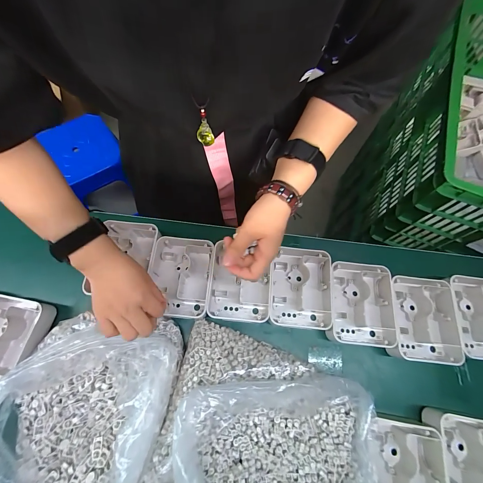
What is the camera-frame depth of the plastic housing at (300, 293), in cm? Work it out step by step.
Edge pixels: (300, 248), (300, 328)
Physical size across the line of sight ~ 13.5 cm
Size in the image = 328 - 248 = 80 px
Focal length ~ 250 px
Distance from the camera = focal length * physical size / size in the image = 250 * 13.5 / 80 = 42.2 cm
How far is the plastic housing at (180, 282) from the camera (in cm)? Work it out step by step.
Edge pixels: (179, 237), (179, 318)
Physical size across the line of sight ~ 13.8 cm
Size in the image = 318 - 237 = 81 px
Distance from the camera = focal length * physical size / size in the image = 250 * 13.8 / 81 = 42.6 cm
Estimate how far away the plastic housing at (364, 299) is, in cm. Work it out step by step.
Edge pixels: (363, 264), (363, 346)
Physical size across the line of sight ~ 13.7 cm
Size in the image = 346 - 264 = 82 px
Distance from the camera = focal length * physical size / size in the image = 250 * 13.7 / 82 = 41.8 cm
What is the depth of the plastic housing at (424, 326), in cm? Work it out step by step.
Edge pixels: (430, 279), (430, 363)
Physical size across the line of sight ~ 14.0 cm
Size in the image = 363 - 279 = 84 px
Distance from the camera = focal length * physical size / size in the image = 250 * 14.0 / 84 = 41.7 cm
